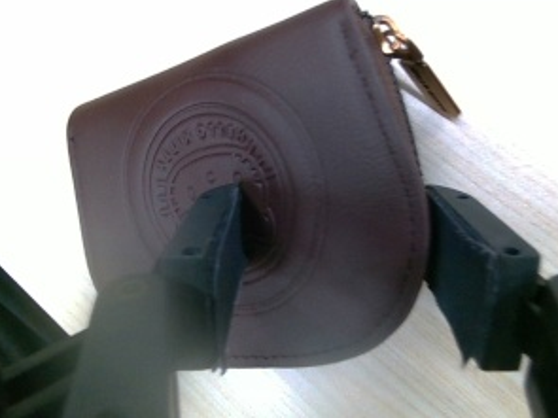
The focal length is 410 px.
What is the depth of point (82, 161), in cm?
12.4
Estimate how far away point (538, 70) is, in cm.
11.1
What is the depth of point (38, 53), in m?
0.159
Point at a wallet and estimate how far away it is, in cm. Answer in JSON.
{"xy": [273, 116], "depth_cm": 9.1}
